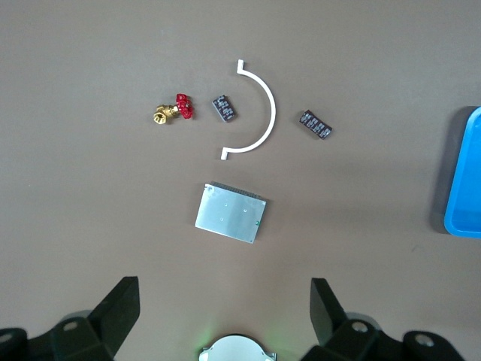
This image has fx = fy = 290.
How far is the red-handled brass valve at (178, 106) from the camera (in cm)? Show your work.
Physical size ≈ 7.3 cm
Endpoints: (156, 111), (192, 104)
Size in the image = √((192 − 156)² + (111 − 104)²) = 37 px
Depth = focal length × physical size / size in the image = 290 × 7.3 / 37 = 57.2 cm
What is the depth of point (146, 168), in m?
0.639
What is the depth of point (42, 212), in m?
0.679
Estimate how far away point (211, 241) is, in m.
0.666
